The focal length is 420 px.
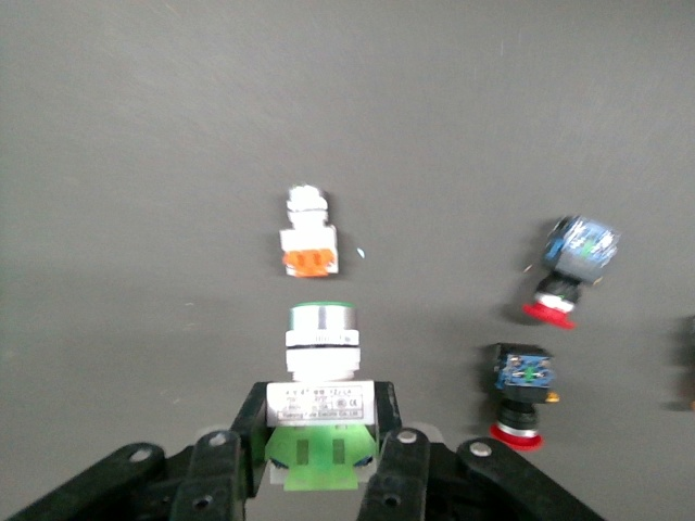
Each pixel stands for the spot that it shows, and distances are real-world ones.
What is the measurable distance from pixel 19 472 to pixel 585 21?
58.7cm

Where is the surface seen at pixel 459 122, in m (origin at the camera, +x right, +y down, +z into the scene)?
(0.080, -0.106, 0.309)

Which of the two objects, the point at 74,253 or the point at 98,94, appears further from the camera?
the point at 74,253

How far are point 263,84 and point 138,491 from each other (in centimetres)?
28.2

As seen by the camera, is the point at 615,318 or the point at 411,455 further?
the point at 615,318

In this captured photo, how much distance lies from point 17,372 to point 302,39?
1.184ft

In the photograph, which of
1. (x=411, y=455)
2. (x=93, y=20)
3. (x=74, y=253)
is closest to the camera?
(x=411, y=455)

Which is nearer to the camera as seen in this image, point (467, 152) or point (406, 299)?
point (467, 152)

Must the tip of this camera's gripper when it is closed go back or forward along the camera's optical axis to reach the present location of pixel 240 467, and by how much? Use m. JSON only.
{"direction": "back", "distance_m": 0.051}

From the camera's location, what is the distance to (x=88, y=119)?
319 mm

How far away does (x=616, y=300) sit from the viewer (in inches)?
12.84

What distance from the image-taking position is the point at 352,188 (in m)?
0.321

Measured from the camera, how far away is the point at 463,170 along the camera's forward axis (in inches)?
12.40

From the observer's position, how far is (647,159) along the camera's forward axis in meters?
0.308

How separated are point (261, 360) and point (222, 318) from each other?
4.7cm

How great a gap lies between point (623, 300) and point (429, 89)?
0.221 metres

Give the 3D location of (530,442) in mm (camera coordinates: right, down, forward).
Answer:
(136, 134, 316)

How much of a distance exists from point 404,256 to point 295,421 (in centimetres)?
20.1

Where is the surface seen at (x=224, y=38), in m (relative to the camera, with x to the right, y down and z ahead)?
(-0.093, -0.166, 0.306)

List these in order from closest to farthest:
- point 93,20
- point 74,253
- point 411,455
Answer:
point 411,455 < point 93,20 < point 74,253

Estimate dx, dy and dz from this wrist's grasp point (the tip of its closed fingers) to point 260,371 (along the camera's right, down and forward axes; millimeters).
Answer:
(-65, 26, 183)

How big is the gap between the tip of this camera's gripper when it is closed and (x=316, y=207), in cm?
17.3

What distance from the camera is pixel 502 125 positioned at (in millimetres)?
308

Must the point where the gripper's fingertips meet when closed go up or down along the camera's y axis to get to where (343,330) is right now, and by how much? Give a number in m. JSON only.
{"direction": "up", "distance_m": 0.039}

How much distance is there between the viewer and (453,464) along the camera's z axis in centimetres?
11.2

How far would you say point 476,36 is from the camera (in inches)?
11.78

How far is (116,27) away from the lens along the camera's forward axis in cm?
30.7
